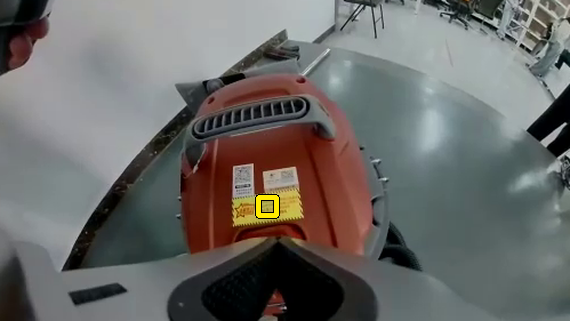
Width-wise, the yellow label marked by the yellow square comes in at 0.026 m.
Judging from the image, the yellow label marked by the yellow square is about 0.061 m long.
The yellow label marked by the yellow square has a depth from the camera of 0.143 m.
